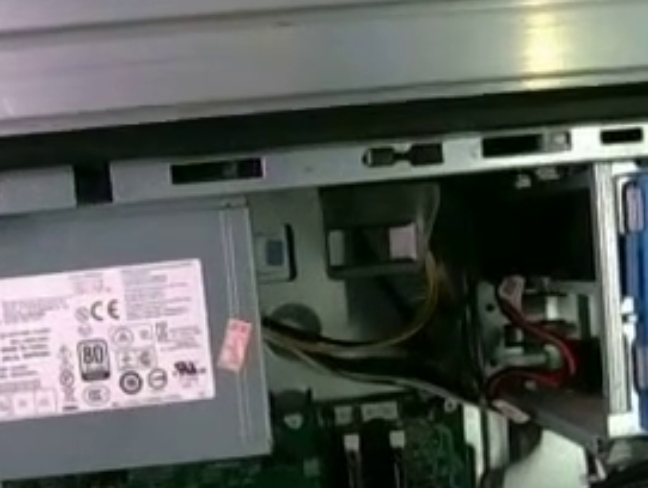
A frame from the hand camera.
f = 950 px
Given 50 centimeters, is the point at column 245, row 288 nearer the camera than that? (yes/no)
yes
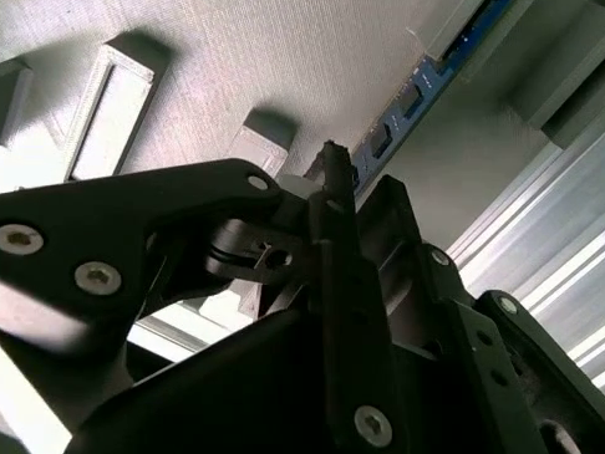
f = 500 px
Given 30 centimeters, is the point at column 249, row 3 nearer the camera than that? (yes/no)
yes
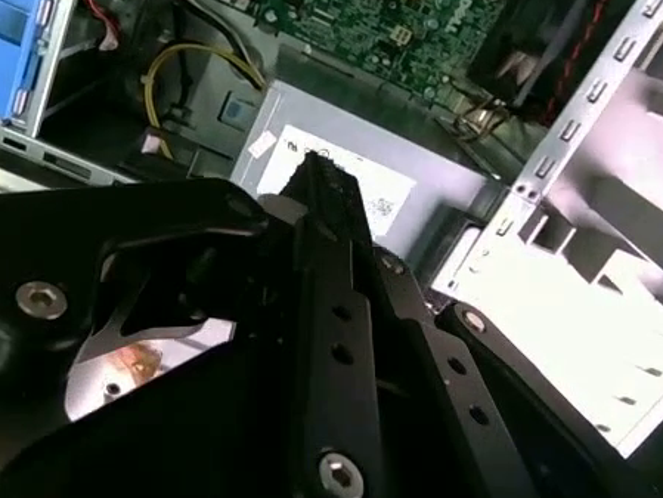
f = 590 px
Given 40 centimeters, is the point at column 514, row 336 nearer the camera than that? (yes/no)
no
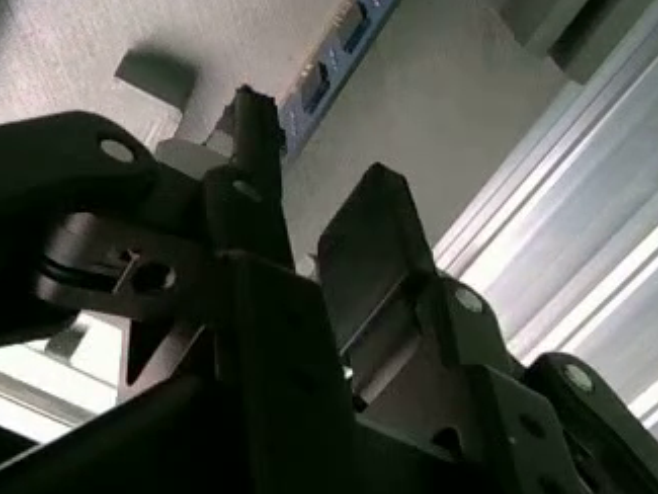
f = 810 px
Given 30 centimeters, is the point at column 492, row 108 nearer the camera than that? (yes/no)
yes
